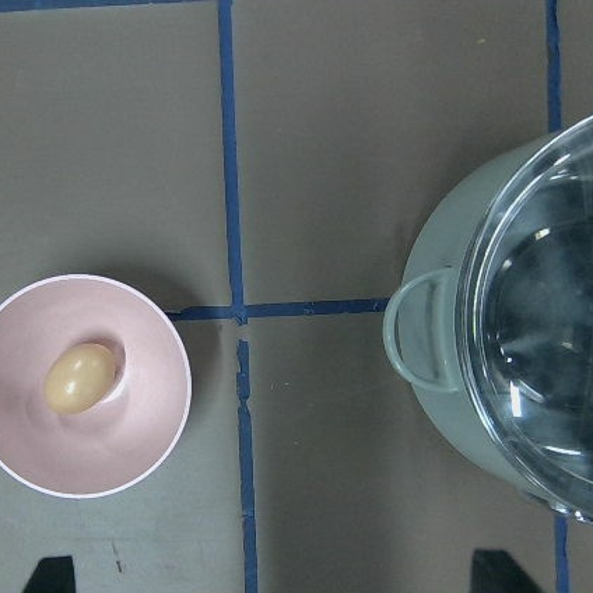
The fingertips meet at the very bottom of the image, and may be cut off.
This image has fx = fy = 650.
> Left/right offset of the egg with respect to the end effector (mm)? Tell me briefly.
110 millimeters left.
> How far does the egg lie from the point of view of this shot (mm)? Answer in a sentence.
The egg sits about 457 millimeters away.
